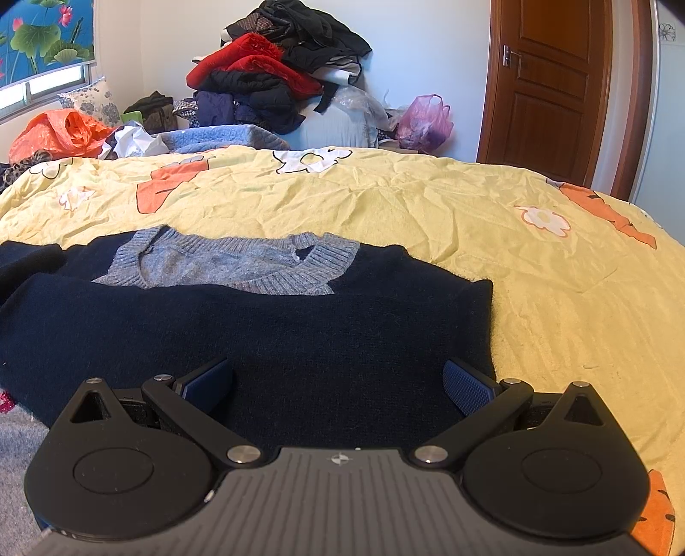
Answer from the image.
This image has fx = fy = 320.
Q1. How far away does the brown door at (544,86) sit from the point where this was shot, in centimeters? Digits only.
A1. 137.9

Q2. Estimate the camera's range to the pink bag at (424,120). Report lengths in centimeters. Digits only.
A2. 150.6

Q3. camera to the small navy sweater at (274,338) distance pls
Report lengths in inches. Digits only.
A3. 5.9

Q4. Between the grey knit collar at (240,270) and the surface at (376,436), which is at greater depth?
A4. grey knit collar at (240,270)

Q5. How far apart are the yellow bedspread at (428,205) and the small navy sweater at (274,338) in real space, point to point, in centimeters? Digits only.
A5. 19.8

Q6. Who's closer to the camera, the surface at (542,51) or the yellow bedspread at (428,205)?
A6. yellow bedspread at (428,205)

